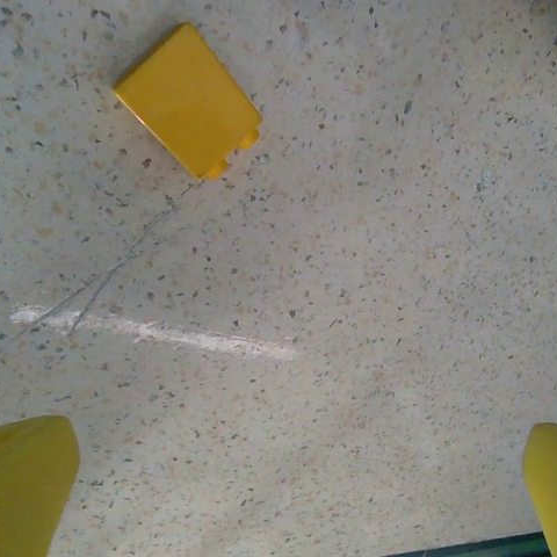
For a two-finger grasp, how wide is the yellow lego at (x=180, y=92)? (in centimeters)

Roughly 3.9 centimetres

